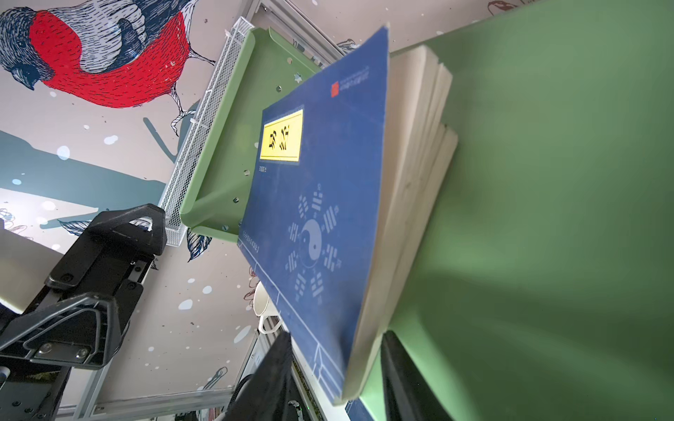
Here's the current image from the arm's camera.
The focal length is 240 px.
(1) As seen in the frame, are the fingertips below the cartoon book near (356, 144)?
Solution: yes
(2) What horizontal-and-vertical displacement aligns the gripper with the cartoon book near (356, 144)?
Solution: 11 mm right, 64 mm up
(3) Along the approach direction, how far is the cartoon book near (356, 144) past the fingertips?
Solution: 42 mm
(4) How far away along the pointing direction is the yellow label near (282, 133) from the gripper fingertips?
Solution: 128 mm
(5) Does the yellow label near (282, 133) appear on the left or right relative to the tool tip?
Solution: left
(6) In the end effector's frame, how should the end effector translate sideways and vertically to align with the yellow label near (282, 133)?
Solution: 40 mm left, 52 mm up
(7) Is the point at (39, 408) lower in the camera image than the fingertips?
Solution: yes
